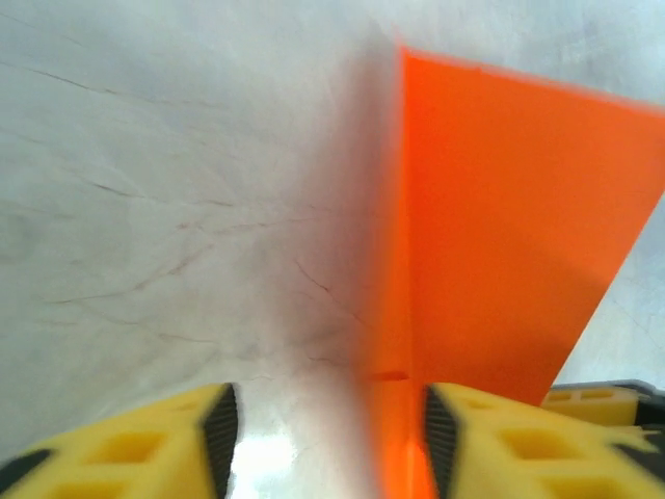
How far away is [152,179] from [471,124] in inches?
4.24

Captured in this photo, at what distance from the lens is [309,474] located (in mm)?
131

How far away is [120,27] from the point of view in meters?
0.097

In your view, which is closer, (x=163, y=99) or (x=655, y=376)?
(x=163, y=99)

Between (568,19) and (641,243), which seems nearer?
(568,19)

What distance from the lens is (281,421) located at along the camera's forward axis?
125 mm

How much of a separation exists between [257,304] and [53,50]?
7.8 cm

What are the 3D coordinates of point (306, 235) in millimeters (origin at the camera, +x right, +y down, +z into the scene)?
(-6, -5, 127)

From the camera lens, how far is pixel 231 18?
0.364 feet

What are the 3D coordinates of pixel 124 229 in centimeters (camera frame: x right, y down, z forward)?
(-5.0, -0.5, 10.0)

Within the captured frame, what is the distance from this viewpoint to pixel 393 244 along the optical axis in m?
0.146

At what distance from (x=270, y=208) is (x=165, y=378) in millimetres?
54

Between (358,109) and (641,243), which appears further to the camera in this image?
(641,243)

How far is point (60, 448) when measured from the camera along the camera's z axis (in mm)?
64

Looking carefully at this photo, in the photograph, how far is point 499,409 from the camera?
75mm

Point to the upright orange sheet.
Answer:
(499, 228)

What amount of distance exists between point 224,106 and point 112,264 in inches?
2.00

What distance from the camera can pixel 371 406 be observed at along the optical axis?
144 millimetres
